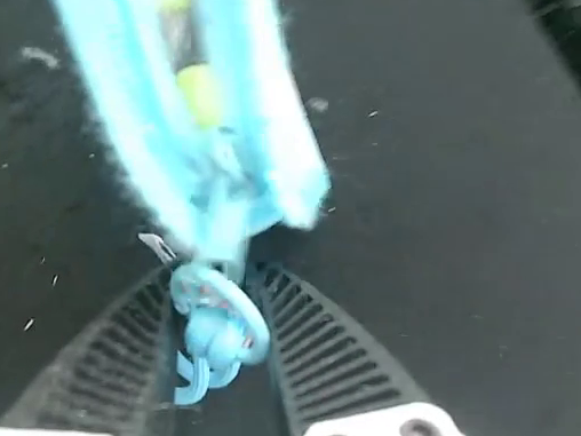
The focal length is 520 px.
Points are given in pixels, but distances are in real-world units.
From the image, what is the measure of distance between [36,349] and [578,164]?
0.380 meters

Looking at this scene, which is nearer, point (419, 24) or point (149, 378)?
point (149, 378)

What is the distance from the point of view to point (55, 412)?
0.268 feet

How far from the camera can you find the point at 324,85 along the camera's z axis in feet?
1.024

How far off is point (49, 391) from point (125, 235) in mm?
151

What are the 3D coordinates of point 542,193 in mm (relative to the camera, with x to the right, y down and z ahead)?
(173, -17, 371)

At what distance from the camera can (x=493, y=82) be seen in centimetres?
38.5

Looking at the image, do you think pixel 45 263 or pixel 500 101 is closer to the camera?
pixel 45 263

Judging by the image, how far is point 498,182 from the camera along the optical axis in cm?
35.5

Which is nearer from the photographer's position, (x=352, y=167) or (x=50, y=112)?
(x=50, y=112)

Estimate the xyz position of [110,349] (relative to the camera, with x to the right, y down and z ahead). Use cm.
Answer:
(-3.4, 2.5, 9.6)

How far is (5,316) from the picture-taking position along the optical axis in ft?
0.657

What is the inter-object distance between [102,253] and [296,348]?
148mm

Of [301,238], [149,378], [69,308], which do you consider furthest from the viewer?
[301,238]

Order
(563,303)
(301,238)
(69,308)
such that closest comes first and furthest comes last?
(69,308), (301,238), (563,303)

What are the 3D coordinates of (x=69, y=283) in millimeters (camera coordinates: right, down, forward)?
(-93, 27, 214)

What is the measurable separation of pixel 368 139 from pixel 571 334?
0.586 feet

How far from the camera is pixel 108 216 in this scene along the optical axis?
0.229 meters

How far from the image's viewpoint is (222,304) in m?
0.115

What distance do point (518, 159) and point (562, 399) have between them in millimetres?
156

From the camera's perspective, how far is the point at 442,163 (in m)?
0.338

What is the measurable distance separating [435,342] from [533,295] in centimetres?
8.7

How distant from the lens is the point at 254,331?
0.111 metres
